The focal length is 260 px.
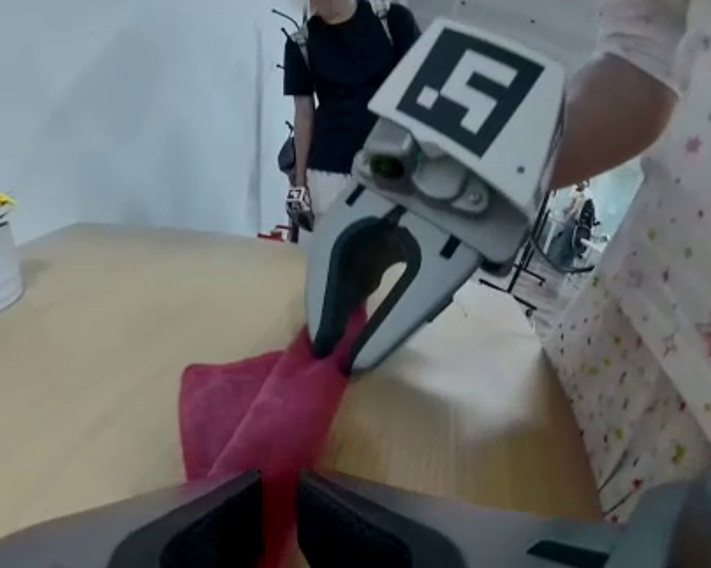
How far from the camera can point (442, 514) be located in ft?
0.186

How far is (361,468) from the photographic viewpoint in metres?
0.118

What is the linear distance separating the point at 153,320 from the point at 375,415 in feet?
0.661

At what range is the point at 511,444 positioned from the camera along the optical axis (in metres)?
0.152

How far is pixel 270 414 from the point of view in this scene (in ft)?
0.386

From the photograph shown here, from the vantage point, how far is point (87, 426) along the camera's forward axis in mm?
87

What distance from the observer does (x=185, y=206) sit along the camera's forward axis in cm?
94.2

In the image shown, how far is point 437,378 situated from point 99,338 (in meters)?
0.280

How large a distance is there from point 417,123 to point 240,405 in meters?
0.174

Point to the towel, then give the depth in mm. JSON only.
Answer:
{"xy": [236, 405], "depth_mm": 129}

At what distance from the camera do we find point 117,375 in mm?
127

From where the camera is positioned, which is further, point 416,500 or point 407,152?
point 407,152

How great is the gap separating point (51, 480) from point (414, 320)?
0.217m

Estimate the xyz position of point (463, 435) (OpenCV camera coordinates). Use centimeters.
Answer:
(7.3, 9.0, 15.2)

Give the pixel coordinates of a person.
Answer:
(337, 53)

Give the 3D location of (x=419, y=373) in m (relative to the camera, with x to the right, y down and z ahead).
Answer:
(0.050, 0.065, 0.197)

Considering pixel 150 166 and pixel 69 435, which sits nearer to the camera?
pixel 69 435

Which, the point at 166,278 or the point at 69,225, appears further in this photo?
the point at 69,225

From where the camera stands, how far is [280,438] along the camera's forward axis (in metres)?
0.108
